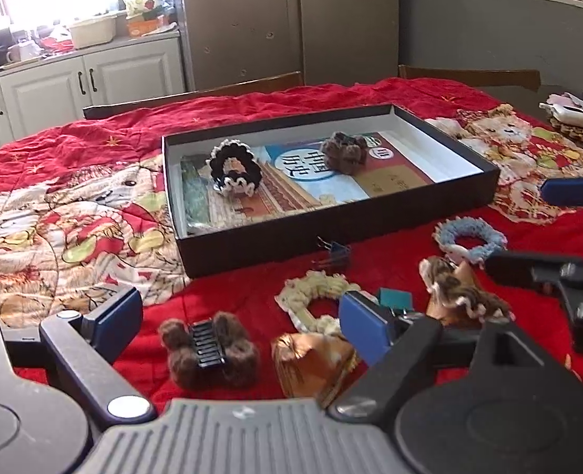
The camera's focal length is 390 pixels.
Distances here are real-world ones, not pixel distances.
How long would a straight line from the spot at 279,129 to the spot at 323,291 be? around 27.1 centimeters
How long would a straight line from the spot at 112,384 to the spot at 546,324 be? around 28.9 centimeters
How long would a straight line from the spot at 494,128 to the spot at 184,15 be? around 117.1 centimeters
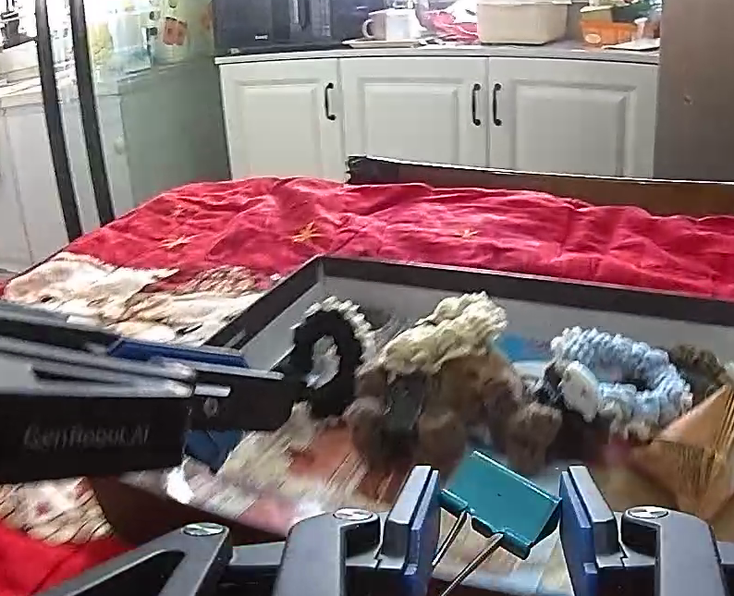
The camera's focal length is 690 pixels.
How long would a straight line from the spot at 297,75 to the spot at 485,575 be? around 192.5 centimeters
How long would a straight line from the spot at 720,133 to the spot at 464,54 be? around 76.5 centimeters
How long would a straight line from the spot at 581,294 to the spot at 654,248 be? around 15.4 centimeters
